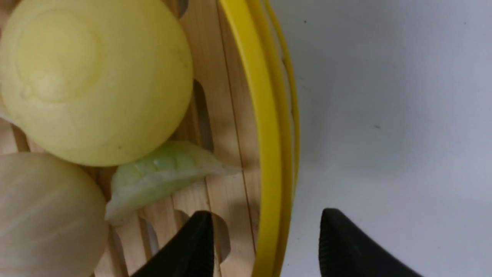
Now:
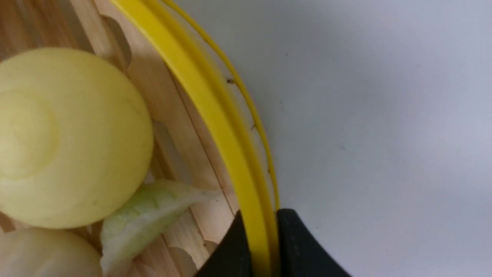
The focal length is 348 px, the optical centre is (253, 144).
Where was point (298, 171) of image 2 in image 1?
[319, 157]
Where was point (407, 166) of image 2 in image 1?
[448, 145]
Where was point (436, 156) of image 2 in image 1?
[481, 131]
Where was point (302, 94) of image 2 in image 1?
[320, 67]
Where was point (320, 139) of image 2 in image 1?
[343, 119]
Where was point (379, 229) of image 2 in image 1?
[418, 219]
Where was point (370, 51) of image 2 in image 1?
[397, 11]
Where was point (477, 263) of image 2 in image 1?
out of view
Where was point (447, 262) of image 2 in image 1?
out of view
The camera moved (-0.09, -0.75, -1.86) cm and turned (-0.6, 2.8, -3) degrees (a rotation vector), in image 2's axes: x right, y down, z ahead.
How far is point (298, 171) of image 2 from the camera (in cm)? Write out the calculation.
Same point in image 1: (319, 157)
Lens distortion: small
Corrected for the turn = (319, 157) rotated by (0.6, -2.8, 3) degrees = (301, 156)
Shift in y = 156 - 171 = -15 px
Pixels from centre = 156 - 144 = 12 px
Depth = (focal length × move down - pixels from centre × move ahead) / shift = (348 × (-0.75) - 12 × (-1.86)) / (-15) = (-261 - (-22.32)) / (-15) = -238.68 / (-15) = 15.9 cm
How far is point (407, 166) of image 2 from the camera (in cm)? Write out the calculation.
Same point in image 1: (448, 145)
Lens distortion: small
Corrected for the turn = (448, 145) rotated by (0.6, -2.8, 3) degrees = (426, 151)
Shift in x = 426 - 407 = 19 px
Pixels from centre = 426 - 253 = 173 px
Depth = (focal length × move right - pixels from centre × move ahead) / shift = (348 × (-0.09) - 173 × (-1.86)) / 19 = (-31.32 - (-321.78)) / 19 = 290.46 / 19 = 15.3 cm
